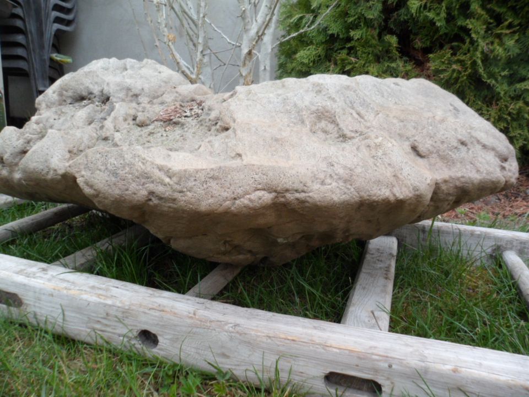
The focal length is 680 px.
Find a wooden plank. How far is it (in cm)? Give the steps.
Pixel: (104, 245)
Edge pixels: (52, 263), (146, 230)
Apparent size = sqrt((146 - 52)^2 + (263 - 230)^2) = 100 px
True size: about 20.0 cm
Distance = focal length * true size / apparent size = 680 * 20.0 / 100 = 136.0 cm
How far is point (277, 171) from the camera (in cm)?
105.2
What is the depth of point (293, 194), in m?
1.050
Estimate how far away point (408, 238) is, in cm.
144.2
